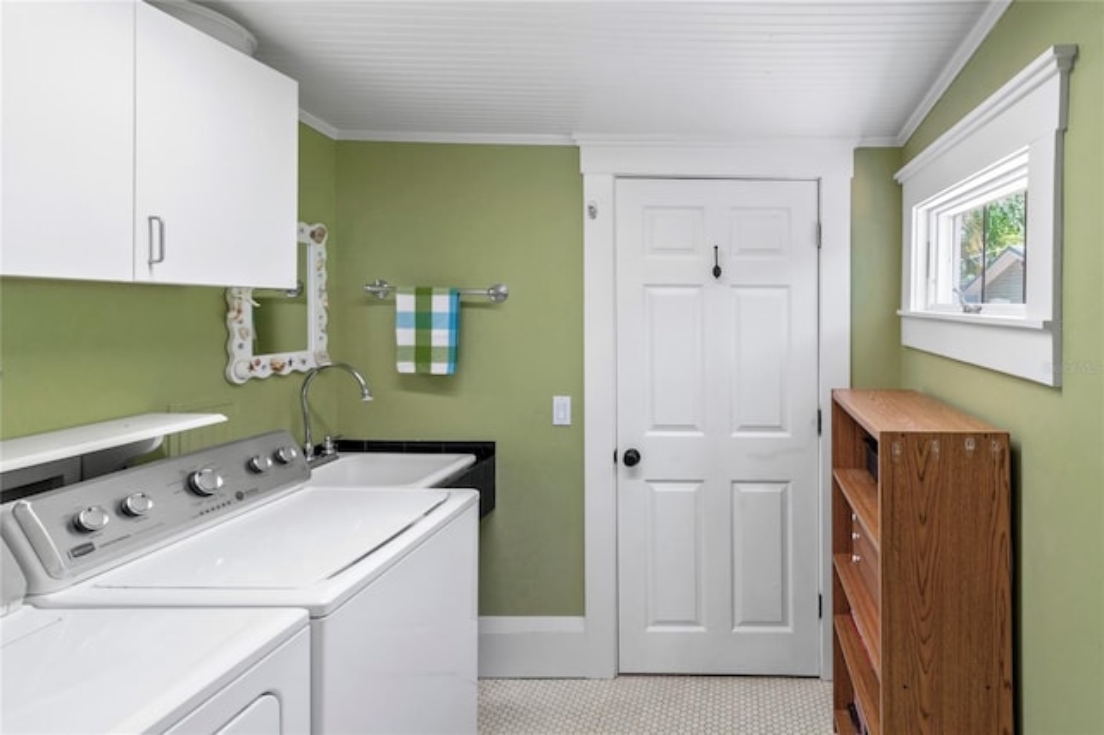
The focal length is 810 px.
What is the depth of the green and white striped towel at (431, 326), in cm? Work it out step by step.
Edges: (427, 287), (427, 374)
Real size ~ 33.5 cm
Size in the image = 374 - 287 = 87 px
Distance from the camera = focal length * real size / size in the image = 810 * 33.5 / 87 = 311.9 cm
